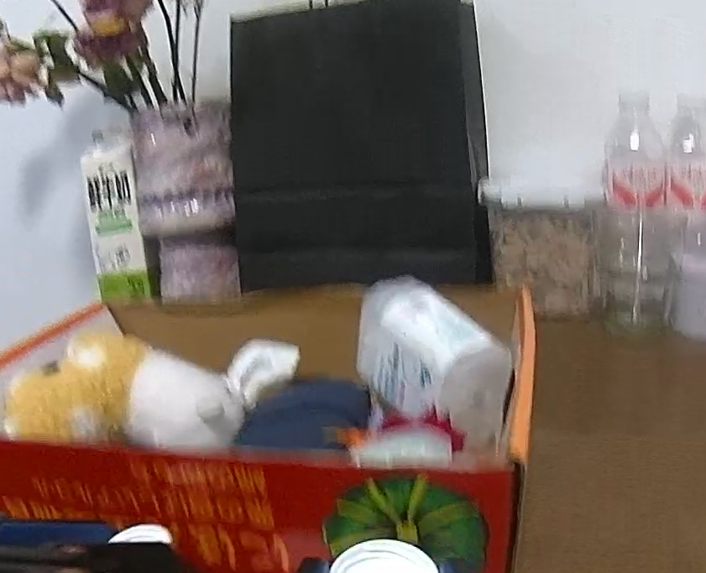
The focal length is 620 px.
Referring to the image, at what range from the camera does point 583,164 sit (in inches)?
25.22

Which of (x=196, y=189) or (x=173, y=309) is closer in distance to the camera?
(x=173, y=309)

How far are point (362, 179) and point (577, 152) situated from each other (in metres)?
0.24

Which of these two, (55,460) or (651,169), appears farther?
(651,169)

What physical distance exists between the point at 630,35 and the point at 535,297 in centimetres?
31.3

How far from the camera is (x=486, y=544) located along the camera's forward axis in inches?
7.77

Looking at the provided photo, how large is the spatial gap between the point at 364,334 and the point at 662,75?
47.3cm

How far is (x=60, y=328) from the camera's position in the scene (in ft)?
1.41

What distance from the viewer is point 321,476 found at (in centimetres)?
20.6

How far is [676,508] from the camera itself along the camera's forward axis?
0.26m

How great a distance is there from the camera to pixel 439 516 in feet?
0.65

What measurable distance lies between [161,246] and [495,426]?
1.683 ft

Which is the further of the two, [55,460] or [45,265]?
[45,265]

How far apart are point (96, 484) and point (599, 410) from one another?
0.996ft

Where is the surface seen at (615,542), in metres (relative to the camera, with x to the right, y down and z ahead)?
(0.119, 0.111, 0.246)

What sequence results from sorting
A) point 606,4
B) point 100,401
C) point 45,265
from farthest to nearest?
point 45,265
point 606,4
point 100,401

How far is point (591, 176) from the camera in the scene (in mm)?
640

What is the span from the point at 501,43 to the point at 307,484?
577mm

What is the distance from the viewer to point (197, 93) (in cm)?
77.2

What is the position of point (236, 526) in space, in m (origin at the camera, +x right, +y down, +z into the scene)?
(-0.046, 0.090, 0.223)

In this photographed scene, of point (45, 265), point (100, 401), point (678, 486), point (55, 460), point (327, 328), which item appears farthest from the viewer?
point (45, 265)

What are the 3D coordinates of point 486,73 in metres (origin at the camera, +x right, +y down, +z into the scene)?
(0.141, -0.241, 0.654)

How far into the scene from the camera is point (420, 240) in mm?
602
